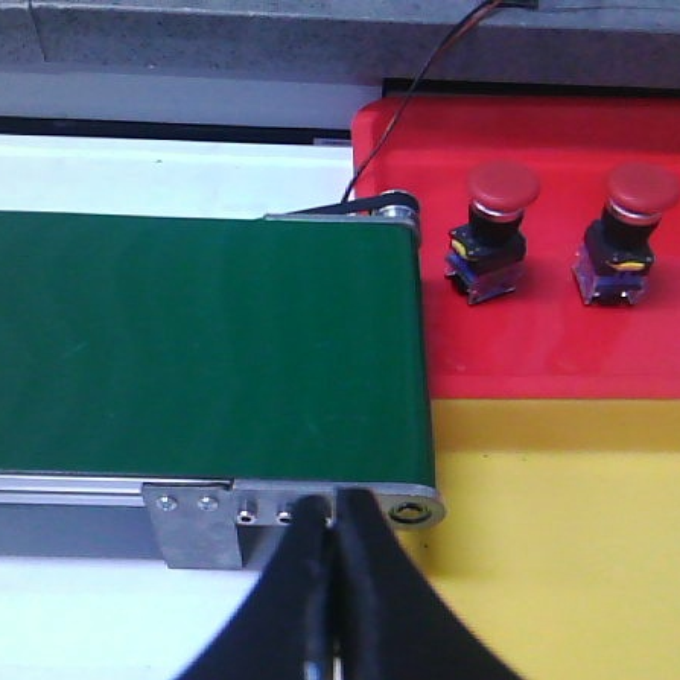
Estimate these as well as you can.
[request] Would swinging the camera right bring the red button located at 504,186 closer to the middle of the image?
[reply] yes
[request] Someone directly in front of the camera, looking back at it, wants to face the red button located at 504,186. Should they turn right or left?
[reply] left
